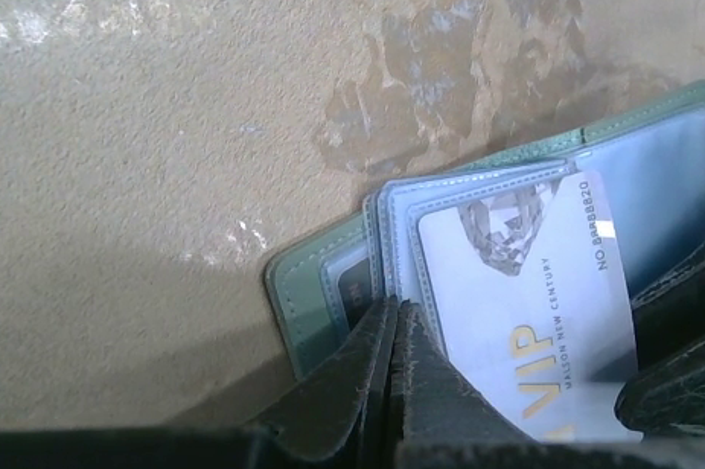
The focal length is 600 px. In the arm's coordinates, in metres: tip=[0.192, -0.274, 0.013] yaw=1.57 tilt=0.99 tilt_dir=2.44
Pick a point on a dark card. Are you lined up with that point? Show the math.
Dark card: at (346, 291)
Where the gripper would land if lowered vertically: (369, 305)
Offset right in the image: about -0.011 m
Offset up in the image: about 0.007 m
Image right, in the arm's axes = (cos(yaw), sin(yaw)) = (cos(1.57), sin(1.57)) = (0.001, 1.000)
Image up, in the arm's axes = (-sin(yaw), cos(yaw)) = (-1.000, 0.001)
Move = offset right * image right + offset up * image up = -0.011 * (0.001, 1.000) + 0.007 * (-1.000, 0.001) = (-0.007, -0.011) m
Goal = tip + move = (0.192, -0.274) + (-0.007, -0.011) = (0.185, -0.285) m
Length of the move = sqrt((-0.007)^2 + (-0.011)^2) = 0.013 m
Lined up (within 0.02 m)? 0.013 < 0.02, so yes
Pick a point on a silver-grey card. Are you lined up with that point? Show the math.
Silver-grey card: at (535, 288)
Where the gripper would land if lowered vertically: (369, 305)
Offset right in the image: about 0.032 m
Offset up in the image: about 0.004 m
Image right, in the arm's axes = (cos(yaw), sin(yaw)) = (cos(1.57), sin(1.57)) = (0.001, 1.000)
Image up, in the arm's axes = (-sin(yaw), cos(yaw)) = (-1.000, 0.001)
Move = offset right * image right + offset up * image up = 0.032 * (0.001, 1.000) + 0.004 * (-1.000, 0.001) = (-0.004, 0.032) m
Goal = tip + move = (0.192, -0.274) + (-0.004, 0.032) = (0.188, -0.242) m
Length of the move = sqrt((-0.004)^2 + 0.032^2) = 0.032 m
Lined up (within 0.02 m)? 0.032 >= 0.02, so no
